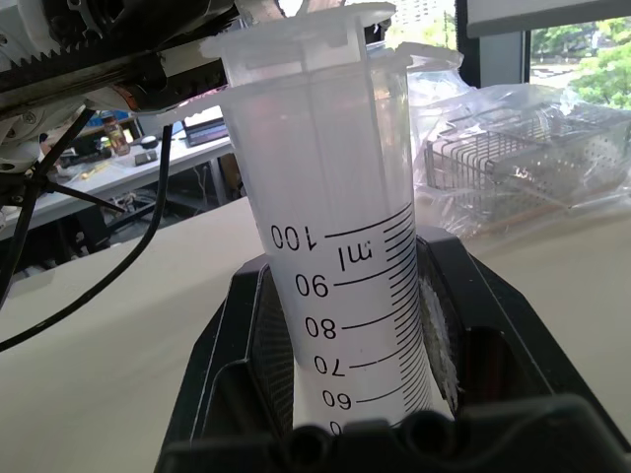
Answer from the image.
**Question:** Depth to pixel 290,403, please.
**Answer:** 7.7 centimeters.

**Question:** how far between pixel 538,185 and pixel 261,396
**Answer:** 38.9 centimeters.

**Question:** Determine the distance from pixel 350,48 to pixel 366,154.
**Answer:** 1.8 centimeters.

